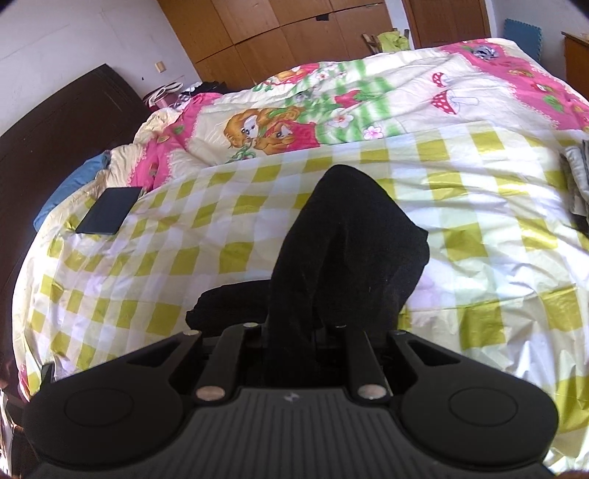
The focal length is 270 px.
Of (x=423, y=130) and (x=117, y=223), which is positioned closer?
(x=423, y=130)

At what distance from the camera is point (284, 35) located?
1.627 m

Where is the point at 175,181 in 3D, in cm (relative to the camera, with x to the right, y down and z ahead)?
(-30.2, -17.7, 69.0)

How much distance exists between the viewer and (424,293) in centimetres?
28.0

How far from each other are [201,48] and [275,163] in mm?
2002

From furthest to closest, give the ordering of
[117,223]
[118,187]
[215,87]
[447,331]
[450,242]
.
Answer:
[215,87]
[118,187]
[117,223]
[450,242]
[447,331]

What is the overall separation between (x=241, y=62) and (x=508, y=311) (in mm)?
2333

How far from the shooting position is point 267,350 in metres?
0.091

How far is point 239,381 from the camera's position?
0.205ft

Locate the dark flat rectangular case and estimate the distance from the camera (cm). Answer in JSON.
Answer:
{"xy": [109, 215], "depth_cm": 71.4}

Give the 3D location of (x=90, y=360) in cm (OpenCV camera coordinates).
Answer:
(-38.8, 22.3, 40.9)

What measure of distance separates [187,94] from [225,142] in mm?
884

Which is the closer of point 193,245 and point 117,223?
point 193,245

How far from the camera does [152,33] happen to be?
141.2cm

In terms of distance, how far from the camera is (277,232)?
409 mm

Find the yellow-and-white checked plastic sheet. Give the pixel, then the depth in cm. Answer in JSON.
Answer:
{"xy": [497, 228], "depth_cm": 27.6}

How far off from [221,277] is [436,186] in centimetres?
34.8

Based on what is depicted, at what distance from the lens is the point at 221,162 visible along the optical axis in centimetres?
71.9

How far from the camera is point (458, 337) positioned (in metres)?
0.238
